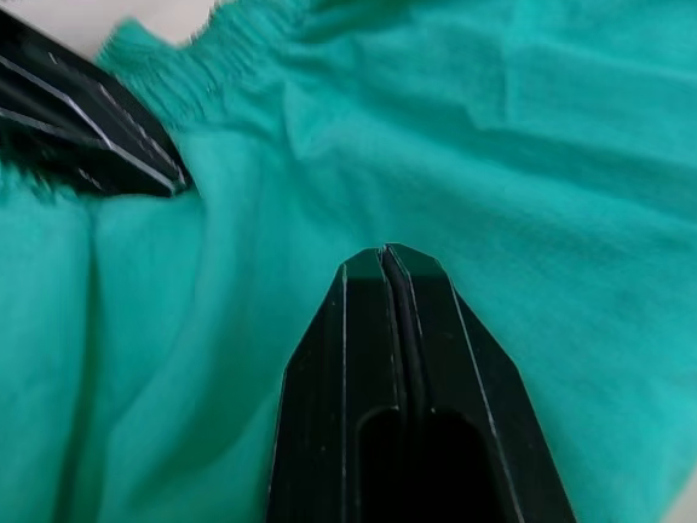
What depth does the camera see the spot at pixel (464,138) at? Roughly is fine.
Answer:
106 mm
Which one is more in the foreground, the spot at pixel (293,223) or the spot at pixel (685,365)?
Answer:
the spot at pixel (685,365)
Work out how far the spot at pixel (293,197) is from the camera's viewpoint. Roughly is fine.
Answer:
110 mm
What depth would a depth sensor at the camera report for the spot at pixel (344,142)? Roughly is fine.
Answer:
112 mm
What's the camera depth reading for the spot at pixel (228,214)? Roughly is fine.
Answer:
106 mm
